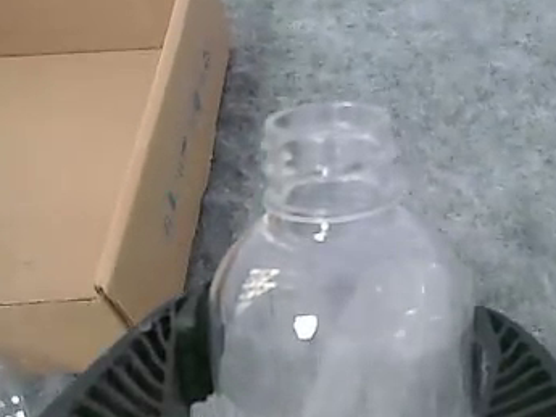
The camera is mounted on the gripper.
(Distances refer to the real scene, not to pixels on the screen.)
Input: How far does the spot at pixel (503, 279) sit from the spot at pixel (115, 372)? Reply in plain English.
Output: Close to 0.181m.
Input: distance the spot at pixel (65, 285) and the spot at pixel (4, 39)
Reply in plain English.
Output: I'd say 0.149m.
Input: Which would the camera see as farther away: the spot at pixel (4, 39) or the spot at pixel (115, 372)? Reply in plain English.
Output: Looks like the spot at pixel (4, 39).
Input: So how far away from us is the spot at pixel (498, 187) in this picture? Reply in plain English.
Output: 0.282m, roughly.
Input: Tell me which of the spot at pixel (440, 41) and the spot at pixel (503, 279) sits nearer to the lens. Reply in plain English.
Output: The nearer one is the spot at pixel (503, 279).
